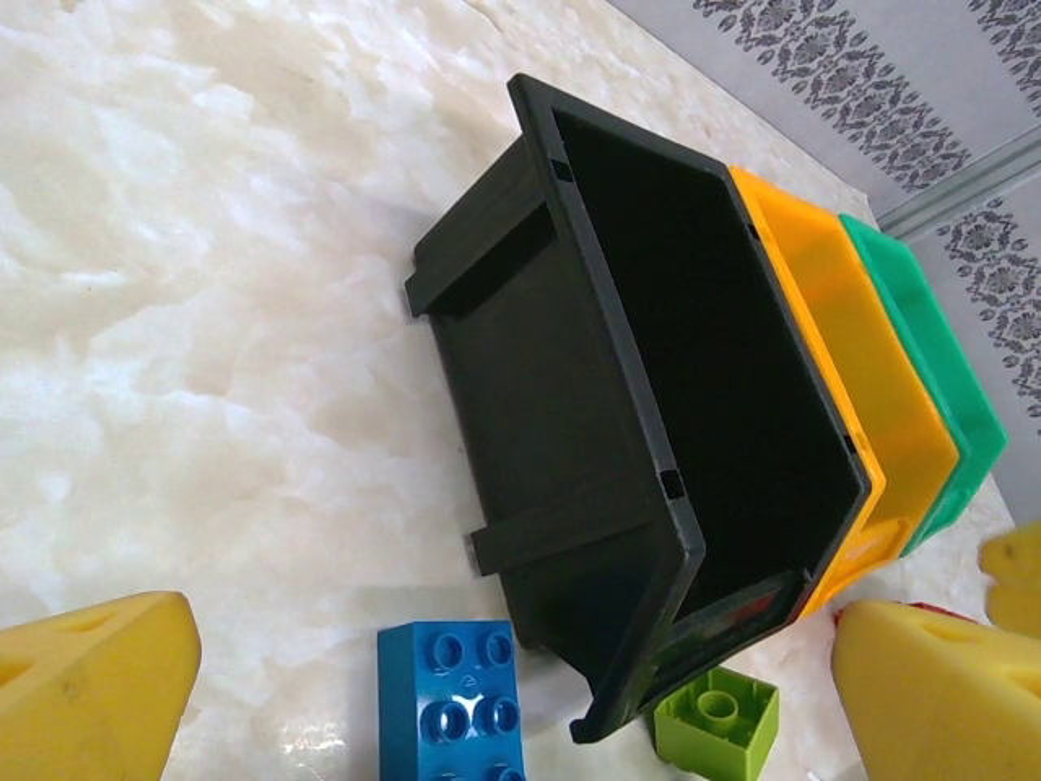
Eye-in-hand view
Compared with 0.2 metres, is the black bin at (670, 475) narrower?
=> yes
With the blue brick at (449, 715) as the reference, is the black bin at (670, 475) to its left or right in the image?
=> right
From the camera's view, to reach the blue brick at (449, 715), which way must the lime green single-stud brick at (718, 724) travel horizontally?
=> left
